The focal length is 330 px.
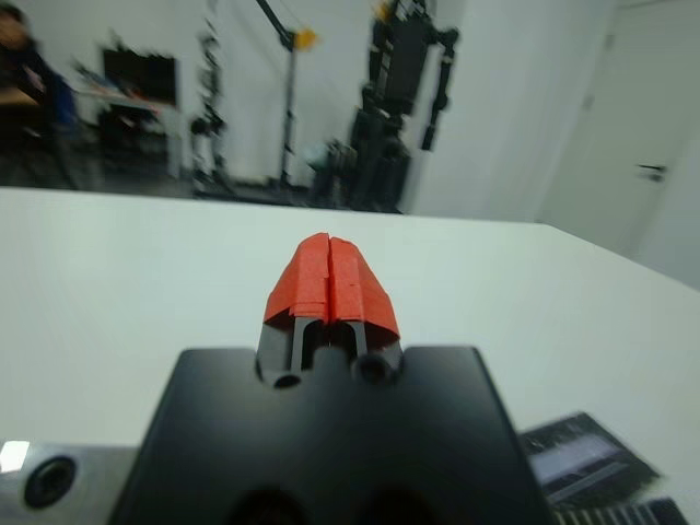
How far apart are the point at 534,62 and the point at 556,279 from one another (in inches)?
103.15

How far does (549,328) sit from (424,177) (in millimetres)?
2431

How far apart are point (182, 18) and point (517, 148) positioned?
100.78 inches

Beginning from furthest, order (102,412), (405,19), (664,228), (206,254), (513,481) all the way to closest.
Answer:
(664,228) → (405,19) → (206,254) → (102,412) → (513,481)

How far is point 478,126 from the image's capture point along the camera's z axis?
97.94 inches

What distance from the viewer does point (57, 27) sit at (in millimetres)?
2450

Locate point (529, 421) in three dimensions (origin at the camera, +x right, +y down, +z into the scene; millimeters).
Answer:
(150, 109, 247)

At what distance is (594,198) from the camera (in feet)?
8.111

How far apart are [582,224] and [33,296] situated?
3.213 metres

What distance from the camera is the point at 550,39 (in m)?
2.298

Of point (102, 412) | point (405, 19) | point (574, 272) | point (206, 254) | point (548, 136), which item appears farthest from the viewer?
point (548, 136)

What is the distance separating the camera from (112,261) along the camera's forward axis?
1.197 ft

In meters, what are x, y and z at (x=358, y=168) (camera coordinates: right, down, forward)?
(0.167, -0.649, 1.991)

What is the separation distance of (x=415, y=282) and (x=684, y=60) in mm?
2821

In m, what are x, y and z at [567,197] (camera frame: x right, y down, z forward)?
(1.955, -0.651, 2.709)

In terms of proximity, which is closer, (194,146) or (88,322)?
(88,322)

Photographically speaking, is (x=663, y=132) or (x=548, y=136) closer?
(x=663, y=132)

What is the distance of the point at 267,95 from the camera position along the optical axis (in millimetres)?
2419

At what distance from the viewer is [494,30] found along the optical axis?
220.5cm

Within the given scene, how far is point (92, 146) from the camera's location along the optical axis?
264.1 centimetres

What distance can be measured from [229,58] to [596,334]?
2.647 meters

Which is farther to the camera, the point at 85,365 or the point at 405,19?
the point at 405,19

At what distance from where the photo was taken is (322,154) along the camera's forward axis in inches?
102.02
